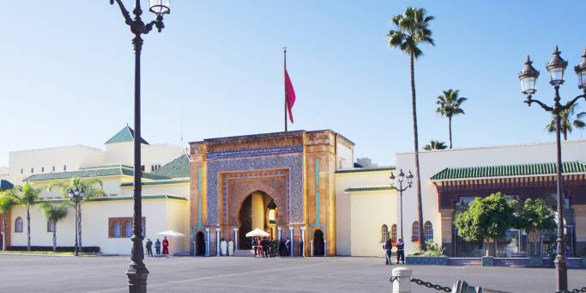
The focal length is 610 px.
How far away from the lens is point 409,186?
2900cm

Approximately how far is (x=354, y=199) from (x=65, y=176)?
76.0 ft

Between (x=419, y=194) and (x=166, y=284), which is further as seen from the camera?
(x=419, y=194)

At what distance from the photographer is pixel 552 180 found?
28344 mm

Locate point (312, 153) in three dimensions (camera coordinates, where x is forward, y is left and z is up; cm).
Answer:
(3622, -117, -41)

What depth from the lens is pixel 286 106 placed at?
4050 cm

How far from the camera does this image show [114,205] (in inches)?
1610

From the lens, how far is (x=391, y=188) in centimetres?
3400

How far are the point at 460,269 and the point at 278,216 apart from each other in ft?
50.3

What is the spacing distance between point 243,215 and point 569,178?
20.0m

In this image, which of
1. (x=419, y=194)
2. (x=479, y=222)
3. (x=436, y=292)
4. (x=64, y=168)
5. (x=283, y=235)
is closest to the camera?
(x=436, y=292)

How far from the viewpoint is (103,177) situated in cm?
4384

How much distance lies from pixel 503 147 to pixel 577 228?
5104 millimetres

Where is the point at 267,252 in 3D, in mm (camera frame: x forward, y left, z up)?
(35781, 1504, -6165)

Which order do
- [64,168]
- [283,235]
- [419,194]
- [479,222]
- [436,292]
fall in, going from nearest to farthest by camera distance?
1. [436,292]
2. [479,222]
3. [419,194]
4. [283,235]
5. [64,168]

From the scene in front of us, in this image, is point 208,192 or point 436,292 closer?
point 436,292

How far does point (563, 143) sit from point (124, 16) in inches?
969

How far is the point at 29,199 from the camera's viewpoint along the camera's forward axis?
4306cm

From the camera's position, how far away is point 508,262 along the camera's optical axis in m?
25.8

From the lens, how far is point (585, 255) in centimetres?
2742

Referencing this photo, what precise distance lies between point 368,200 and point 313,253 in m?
4.49

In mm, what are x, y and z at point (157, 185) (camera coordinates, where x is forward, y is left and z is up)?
(42250, 9351, -2663)

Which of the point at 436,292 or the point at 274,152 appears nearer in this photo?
the point at 436,292
